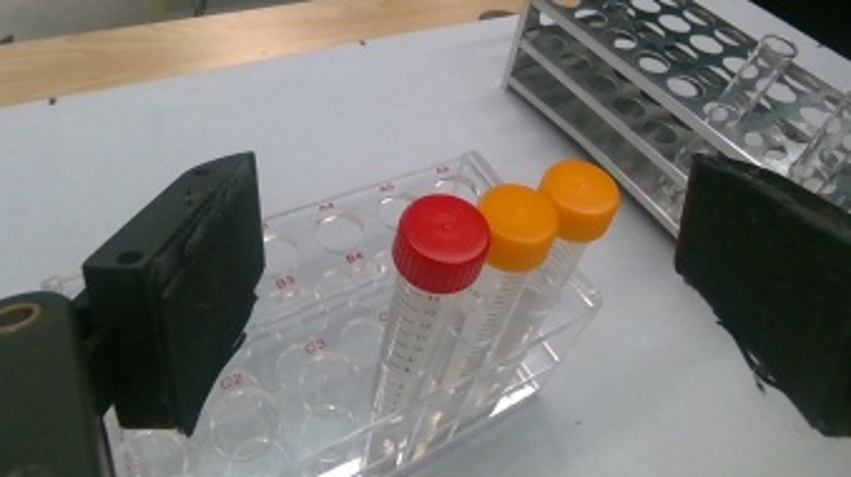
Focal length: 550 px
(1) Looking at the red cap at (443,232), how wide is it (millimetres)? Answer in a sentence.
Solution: The red cap at (443,232) has a width of 19 mm.
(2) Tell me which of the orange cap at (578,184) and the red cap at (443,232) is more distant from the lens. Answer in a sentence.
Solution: In terms of distance to the camera, between the orange cap at (578,184) and the red cap at (443,232) the larger belongs to the orange cap.
